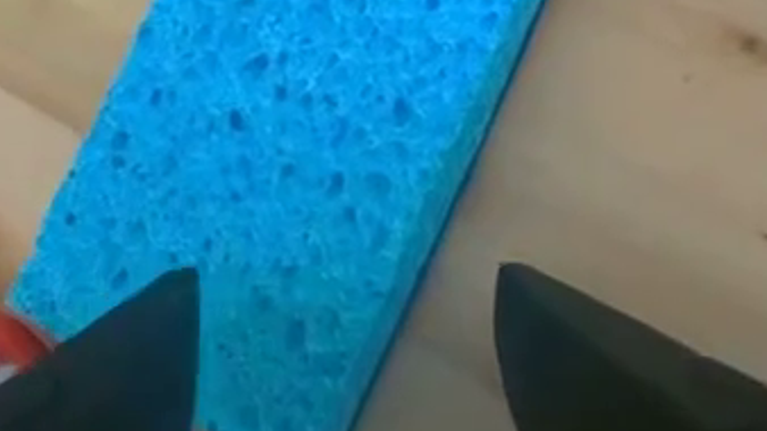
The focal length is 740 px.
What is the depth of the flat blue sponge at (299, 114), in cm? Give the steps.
Actual size: about 6.3 cm
Endpoints: (133, 39), (462, 188)
Size in pixels = sqrt((462 - 133)^2 + (188 - 39)^2) = 361 px
Distance = focal length * actual size / size in pixels = 740 * 6.3 / 361 = 12.9 cm
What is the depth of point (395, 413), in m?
0.116
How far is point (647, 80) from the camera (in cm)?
11.3
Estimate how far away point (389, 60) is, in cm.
11.3
